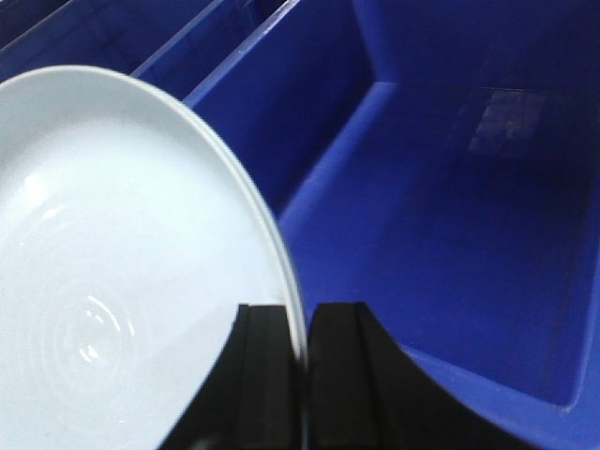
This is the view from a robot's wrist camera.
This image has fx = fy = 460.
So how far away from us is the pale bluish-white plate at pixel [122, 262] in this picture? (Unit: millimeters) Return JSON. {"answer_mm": 151}
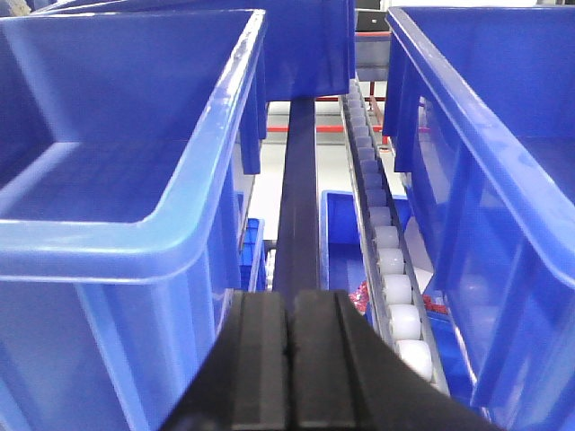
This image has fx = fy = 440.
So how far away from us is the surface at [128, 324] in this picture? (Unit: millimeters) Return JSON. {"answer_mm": 178}
